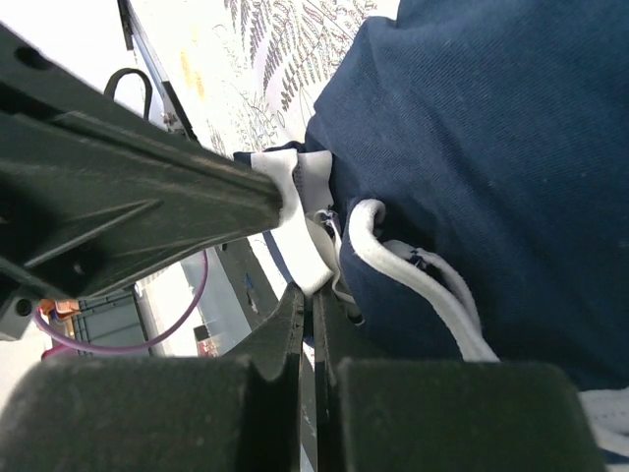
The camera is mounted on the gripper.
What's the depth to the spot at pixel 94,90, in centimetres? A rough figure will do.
around 11 cm

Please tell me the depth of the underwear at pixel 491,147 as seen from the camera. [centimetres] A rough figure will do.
around 8 cm

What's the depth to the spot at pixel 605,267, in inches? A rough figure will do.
around 3 in

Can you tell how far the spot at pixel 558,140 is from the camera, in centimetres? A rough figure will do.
around 7 cm

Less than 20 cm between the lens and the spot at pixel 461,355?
yes

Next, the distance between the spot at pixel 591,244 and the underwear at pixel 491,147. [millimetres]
around 26 mm

